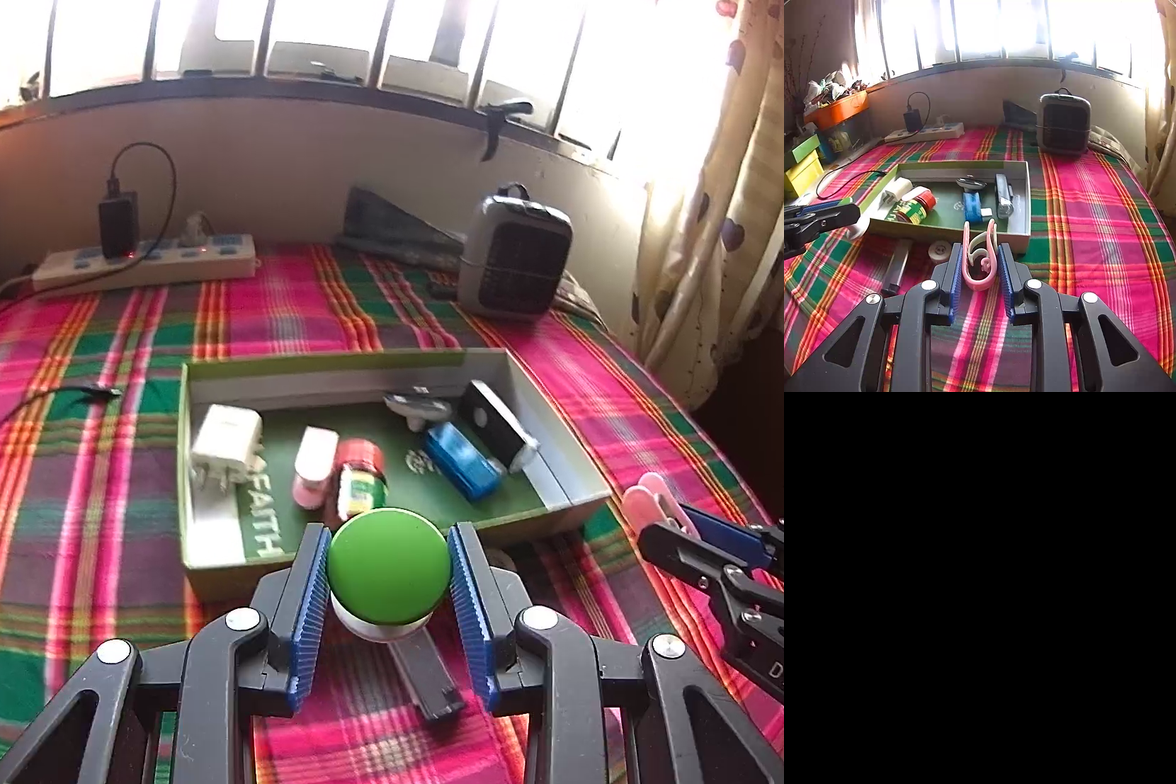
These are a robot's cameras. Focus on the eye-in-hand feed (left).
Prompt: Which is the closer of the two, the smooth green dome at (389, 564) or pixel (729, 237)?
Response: the smooth green dome at (389, 564)

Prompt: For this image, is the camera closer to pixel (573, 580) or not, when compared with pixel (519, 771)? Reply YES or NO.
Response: NO

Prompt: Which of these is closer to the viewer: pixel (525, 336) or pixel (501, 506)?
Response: pixel (501, 506)

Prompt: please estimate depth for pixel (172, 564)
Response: approximately 188 millimeters

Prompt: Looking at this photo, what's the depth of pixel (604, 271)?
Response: approximately 719 millimeters

